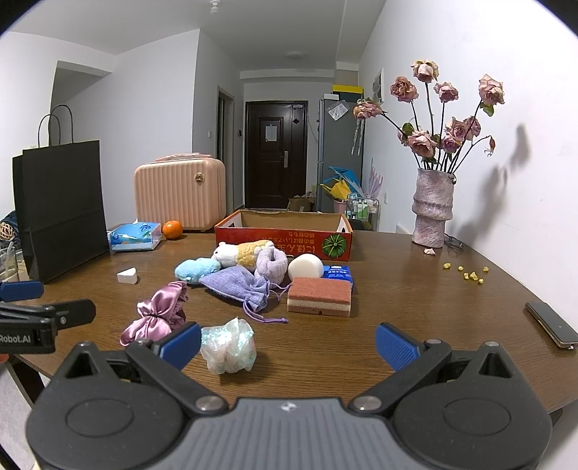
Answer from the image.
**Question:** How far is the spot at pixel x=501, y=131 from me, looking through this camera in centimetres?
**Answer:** 56.4cm from the camera.

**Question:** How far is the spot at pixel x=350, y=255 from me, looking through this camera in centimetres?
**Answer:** 67.1cm from the camera.

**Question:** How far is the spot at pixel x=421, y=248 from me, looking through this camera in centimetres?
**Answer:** 75.6cm from the camera.

